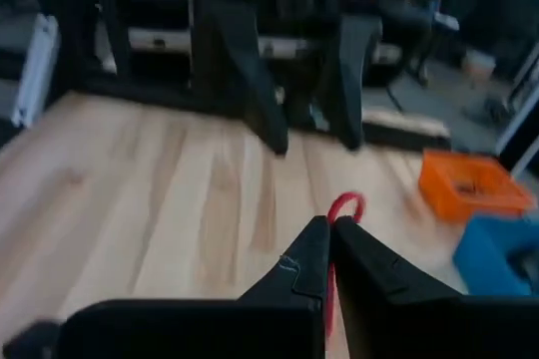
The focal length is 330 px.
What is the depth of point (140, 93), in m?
0.522
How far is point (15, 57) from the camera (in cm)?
48.4
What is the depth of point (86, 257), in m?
0.290
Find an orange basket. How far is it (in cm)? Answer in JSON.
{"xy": [469, 187], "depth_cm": 56.5}
